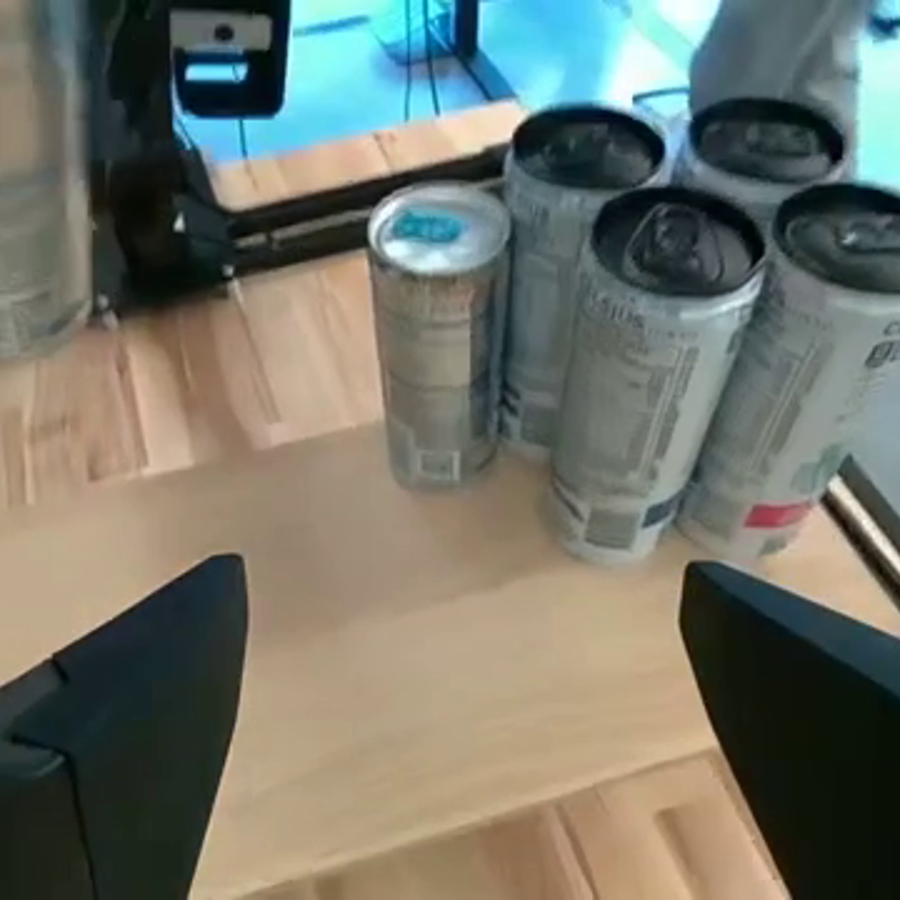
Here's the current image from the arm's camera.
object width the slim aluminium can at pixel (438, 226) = 4.8 centimetres
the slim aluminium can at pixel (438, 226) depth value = 29.4 centimetres
